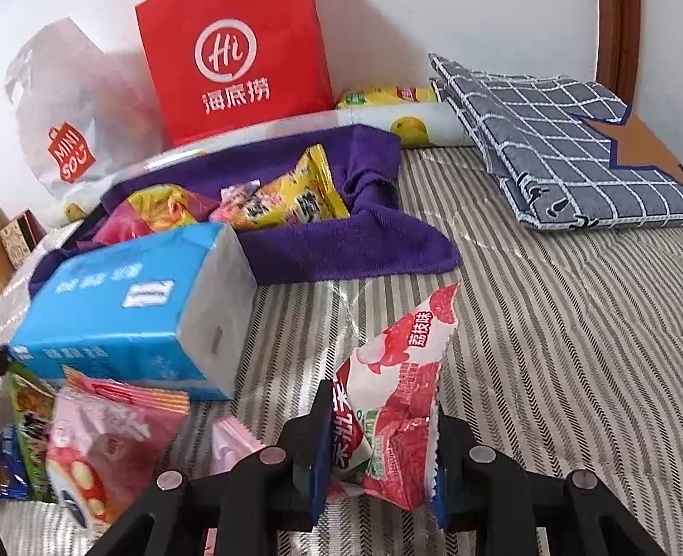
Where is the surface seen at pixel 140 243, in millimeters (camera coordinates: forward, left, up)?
(176, 119, 22)

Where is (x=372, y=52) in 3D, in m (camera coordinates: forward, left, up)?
(0.428, -0.037, 0.335)

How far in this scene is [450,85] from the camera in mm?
312

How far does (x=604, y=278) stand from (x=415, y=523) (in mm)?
190

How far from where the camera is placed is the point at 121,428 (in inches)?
3.86

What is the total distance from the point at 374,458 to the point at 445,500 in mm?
26

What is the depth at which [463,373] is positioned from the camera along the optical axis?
0.498ft

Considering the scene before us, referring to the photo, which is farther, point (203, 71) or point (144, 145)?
point (144, 145)

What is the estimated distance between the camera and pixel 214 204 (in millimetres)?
292

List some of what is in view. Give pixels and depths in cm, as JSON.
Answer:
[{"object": "red-and-white lychee snack packet", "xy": [409, 351], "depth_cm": 9.6}, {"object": "folded checked cloth", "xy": [565, 139], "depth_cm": 27.4}]

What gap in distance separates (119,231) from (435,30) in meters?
0.477

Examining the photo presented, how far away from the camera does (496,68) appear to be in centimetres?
42.3

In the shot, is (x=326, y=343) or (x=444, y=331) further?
(x=326, y=343)

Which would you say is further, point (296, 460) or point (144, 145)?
point (144, 145)

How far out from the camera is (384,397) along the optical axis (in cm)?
9.0

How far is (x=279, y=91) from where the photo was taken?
373mm

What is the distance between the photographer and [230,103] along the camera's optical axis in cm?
38.6

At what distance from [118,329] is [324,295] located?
11.9 cm
